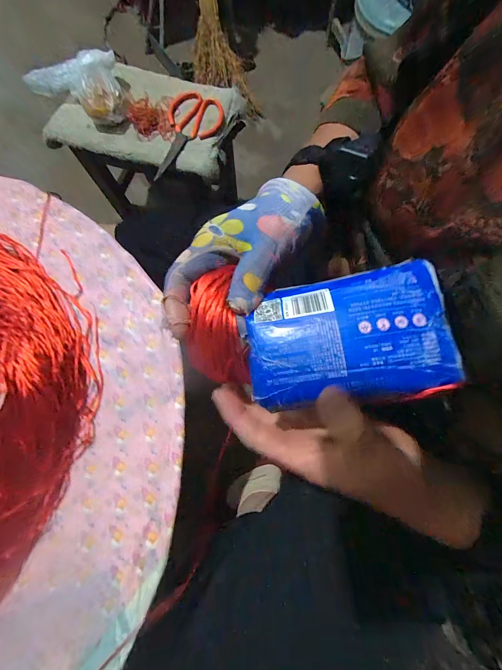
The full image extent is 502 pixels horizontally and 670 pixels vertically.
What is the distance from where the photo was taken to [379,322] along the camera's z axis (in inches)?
6.53

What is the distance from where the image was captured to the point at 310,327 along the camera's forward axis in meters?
0.17

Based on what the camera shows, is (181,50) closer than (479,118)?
No

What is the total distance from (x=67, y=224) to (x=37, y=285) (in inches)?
3.77

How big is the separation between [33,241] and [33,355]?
185mm

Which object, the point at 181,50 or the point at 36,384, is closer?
the point at 36,384

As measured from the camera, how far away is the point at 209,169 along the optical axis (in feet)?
1.68

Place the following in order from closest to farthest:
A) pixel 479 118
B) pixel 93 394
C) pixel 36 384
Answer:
pixel 479 118 → pixel 36 384 → pixel 93 394

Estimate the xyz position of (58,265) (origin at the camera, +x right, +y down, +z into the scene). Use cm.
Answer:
(-26.0, -9.5, 38.0)

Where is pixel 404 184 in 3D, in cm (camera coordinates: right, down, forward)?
(10.1, -9.9, 17.5)

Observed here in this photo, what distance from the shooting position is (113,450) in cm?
33.8

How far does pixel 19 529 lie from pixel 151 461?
0.15m

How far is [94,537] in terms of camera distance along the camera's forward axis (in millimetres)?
326

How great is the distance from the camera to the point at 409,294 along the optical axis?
16.9 centimetres

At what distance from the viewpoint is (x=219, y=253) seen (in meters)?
0.20

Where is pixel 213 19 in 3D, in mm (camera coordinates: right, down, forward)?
(-111, -937, 778)

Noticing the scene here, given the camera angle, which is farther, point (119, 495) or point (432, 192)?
point (119, 495)

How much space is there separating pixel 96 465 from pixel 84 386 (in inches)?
3.63

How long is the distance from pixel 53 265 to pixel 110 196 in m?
0.47

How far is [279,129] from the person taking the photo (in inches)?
37.88

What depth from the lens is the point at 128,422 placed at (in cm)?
34.4

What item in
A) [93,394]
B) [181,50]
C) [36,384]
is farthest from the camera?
[181,50]

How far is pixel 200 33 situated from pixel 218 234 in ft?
3.24
